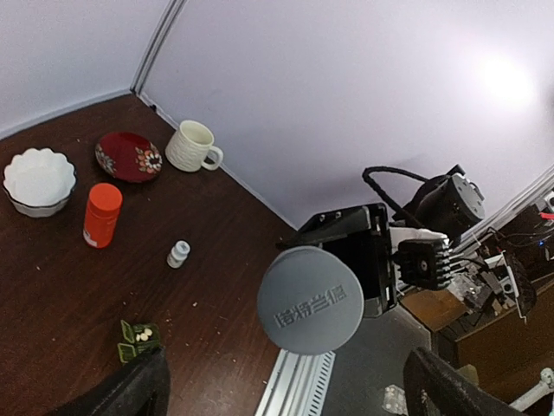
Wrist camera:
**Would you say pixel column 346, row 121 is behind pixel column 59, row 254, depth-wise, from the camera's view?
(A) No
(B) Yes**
B

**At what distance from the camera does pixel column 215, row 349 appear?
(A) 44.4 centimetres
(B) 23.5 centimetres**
A

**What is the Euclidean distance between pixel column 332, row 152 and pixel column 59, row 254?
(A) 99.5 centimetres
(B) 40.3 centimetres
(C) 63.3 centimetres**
C

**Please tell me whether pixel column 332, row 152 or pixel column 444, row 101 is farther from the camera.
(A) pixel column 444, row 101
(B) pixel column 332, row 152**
B

